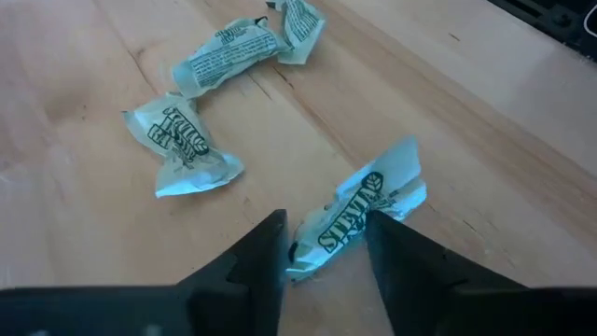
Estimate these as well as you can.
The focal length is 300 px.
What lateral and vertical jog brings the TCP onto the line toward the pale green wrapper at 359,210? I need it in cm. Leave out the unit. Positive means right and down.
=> [+1.0, -0.8]
